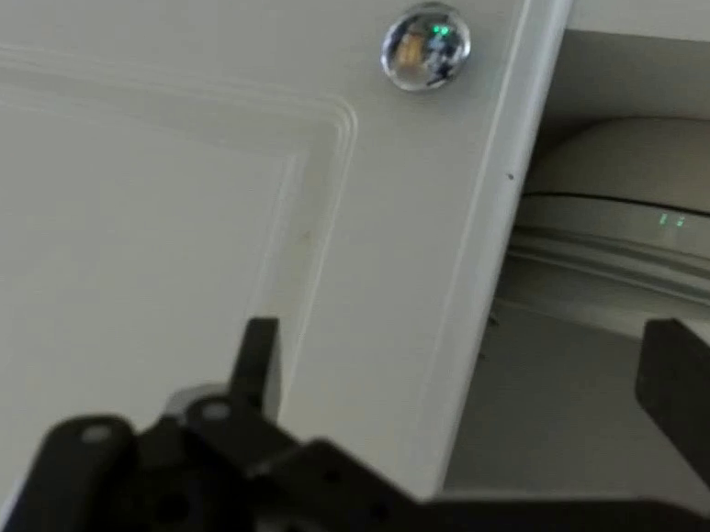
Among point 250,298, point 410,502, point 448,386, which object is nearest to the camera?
point 410,502

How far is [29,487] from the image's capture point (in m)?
0.094

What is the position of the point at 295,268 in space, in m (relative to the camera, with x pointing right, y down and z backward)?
(-0.023, 0.001, -0.255)

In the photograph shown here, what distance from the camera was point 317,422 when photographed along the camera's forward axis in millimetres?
243

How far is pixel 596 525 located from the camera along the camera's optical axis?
0.092 meters

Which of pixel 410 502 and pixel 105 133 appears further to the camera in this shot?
pixel 105 133

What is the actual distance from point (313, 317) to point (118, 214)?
10.7 centimetres

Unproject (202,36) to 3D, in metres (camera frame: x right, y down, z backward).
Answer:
(-0.065, -0.097, -0.284)

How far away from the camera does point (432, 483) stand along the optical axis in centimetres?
22.6

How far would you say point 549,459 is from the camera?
1.559ft

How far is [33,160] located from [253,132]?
0.120 meters

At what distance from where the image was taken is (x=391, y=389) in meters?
0.234

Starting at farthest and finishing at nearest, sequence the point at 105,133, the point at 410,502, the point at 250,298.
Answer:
the point at 105,133 → the point at 250,298 → the point at 410,502

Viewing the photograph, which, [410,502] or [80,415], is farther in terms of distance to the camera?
[80,415]

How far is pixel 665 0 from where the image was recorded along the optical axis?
238mm

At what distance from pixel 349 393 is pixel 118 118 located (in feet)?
0.531

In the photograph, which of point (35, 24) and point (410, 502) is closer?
point (410, 502)

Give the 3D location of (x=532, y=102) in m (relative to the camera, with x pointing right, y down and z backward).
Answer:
(0.061, -0.056, -0.234)

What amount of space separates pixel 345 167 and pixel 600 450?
1.046 feet

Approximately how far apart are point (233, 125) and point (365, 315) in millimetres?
98

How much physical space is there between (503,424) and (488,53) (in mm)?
319

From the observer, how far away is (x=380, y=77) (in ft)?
0.819

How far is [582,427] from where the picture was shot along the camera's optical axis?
47.1cm
